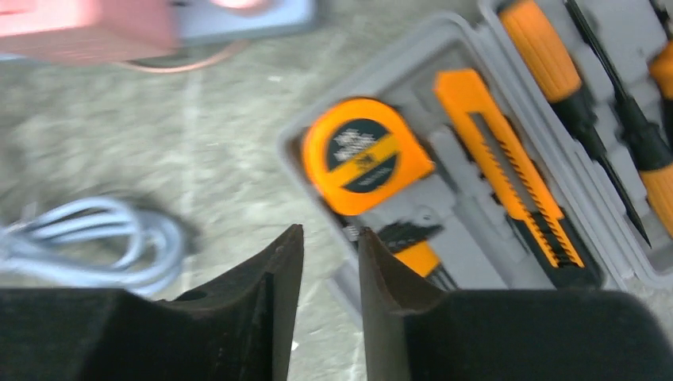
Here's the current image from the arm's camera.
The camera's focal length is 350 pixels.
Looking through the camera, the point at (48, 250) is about 21.0 centimeters away.
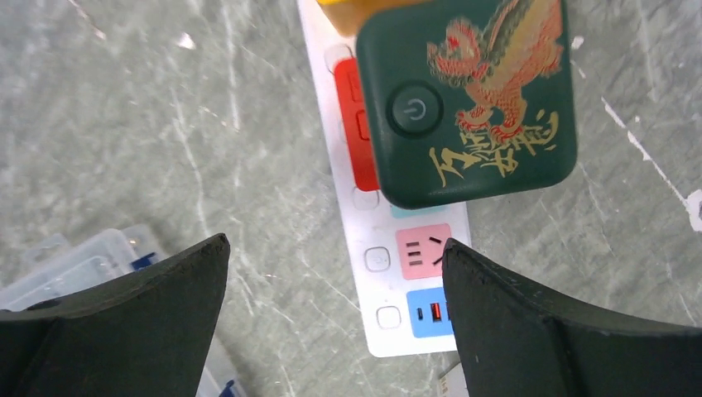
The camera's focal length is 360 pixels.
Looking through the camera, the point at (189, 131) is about 26.7 centimeters away.
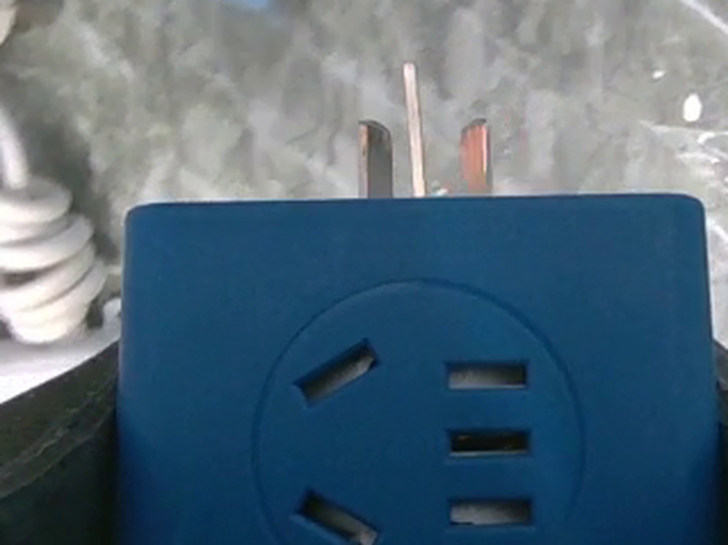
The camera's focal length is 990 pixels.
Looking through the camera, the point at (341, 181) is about 30.2 centimeters away.
